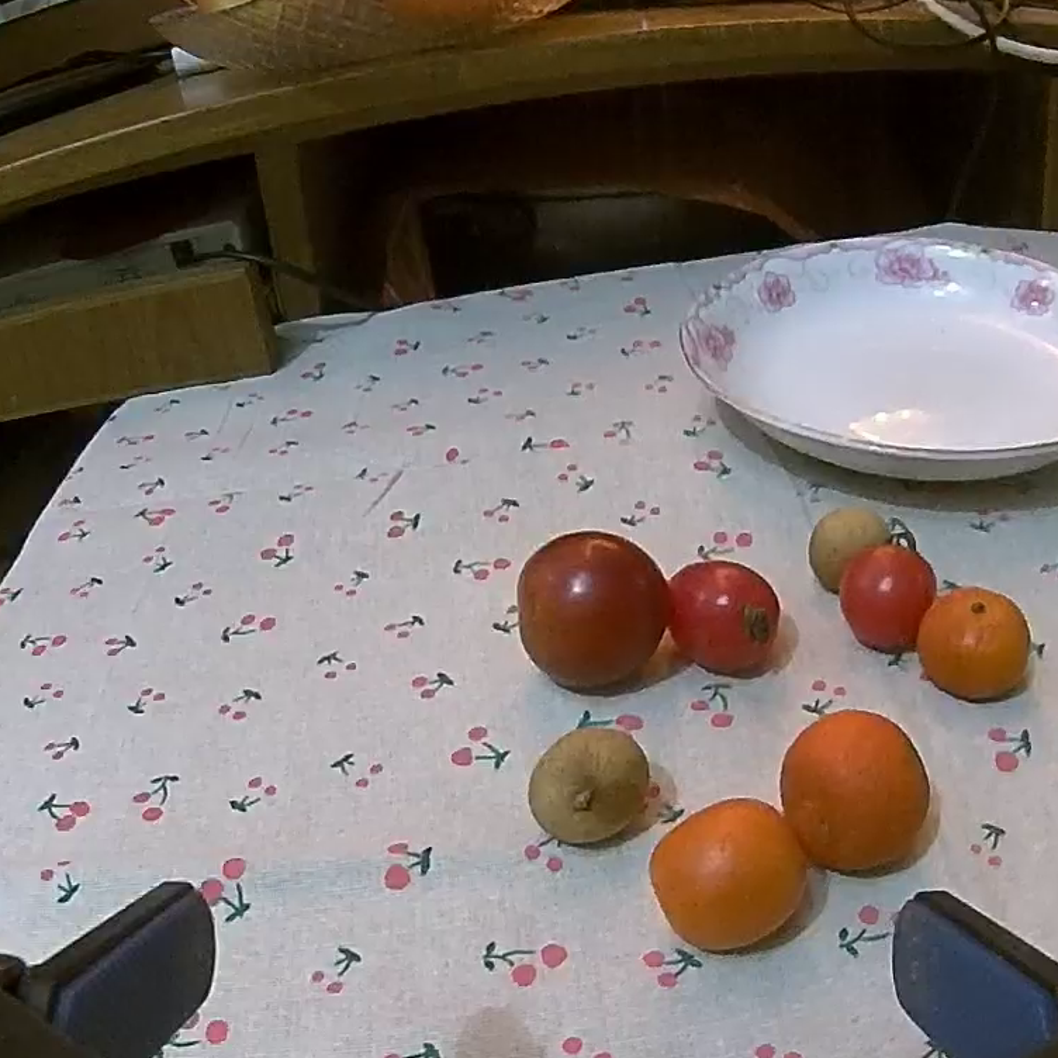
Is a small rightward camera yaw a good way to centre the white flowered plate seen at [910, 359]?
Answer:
yes
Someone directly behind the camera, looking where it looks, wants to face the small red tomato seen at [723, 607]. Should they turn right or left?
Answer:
right
